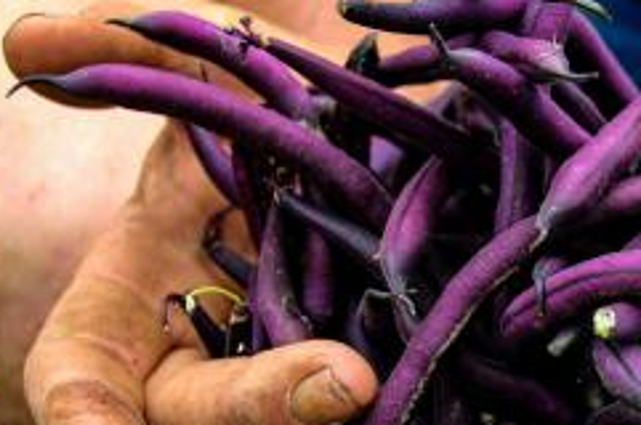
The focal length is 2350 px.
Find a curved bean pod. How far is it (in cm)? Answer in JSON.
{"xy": [230, 126], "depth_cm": 59.2}
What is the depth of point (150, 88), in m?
0.60
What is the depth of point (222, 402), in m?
0.56
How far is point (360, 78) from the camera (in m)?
0.58
